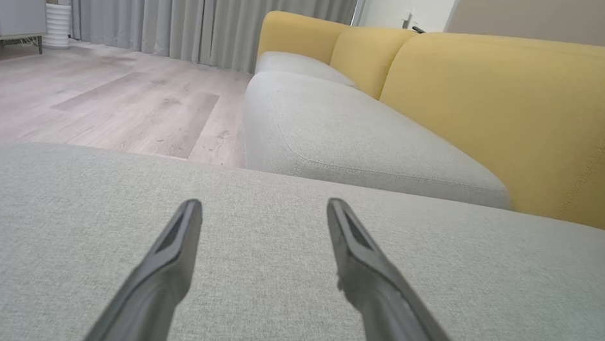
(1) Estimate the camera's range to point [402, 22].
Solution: 232.4 centimetres
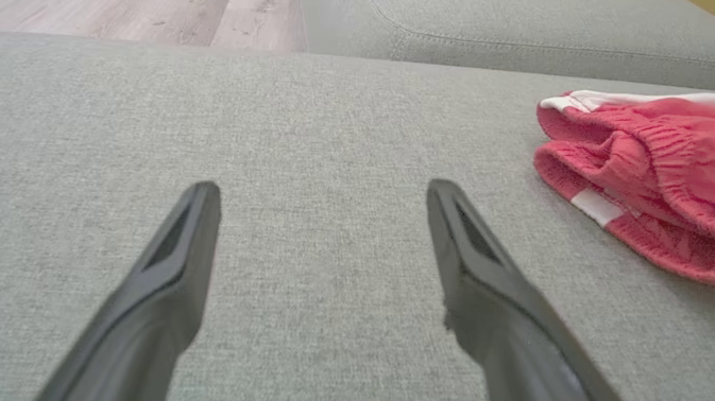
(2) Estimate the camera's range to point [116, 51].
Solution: 34.7 centimetres
